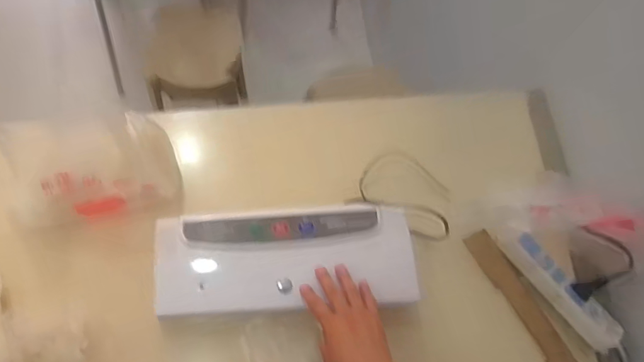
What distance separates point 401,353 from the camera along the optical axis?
0.73 meters

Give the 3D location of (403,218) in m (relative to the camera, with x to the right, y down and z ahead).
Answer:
(0.110, 0.056, 0.695)

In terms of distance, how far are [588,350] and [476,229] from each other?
0.22m

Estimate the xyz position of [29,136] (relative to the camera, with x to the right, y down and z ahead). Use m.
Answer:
(-0.431, -0.068, 0.624)

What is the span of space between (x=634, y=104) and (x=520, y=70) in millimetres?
193

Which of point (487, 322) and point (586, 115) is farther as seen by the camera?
point (586, 115)

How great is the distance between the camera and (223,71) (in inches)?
46.17

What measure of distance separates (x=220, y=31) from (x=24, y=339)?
2.672ft

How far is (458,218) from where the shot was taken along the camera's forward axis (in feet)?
2.53

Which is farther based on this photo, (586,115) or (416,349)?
(586,115)

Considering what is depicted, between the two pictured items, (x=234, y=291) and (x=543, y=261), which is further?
(x=543, y=261)

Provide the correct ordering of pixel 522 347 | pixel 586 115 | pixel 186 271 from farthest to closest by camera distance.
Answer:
1. pixel 586 115
2. pixel 522 347
3. pixel 186 271

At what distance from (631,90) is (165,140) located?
0.75m

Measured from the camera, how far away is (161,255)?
0.64 metres

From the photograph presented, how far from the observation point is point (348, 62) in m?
1.87

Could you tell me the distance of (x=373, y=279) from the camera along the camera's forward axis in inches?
26.71

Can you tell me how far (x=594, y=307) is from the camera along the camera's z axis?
2.368 ft

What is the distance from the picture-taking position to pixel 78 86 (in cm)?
200.5

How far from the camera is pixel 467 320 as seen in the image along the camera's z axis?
0.73 m

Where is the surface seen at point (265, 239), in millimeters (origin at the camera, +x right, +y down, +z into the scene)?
(-85, 86, 665)

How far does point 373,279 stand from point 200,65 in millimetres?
747

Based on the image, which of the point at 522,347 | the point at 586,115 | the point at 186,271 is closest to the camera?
the point at 186,271

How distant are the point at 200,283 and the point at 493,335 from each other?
43.7cm
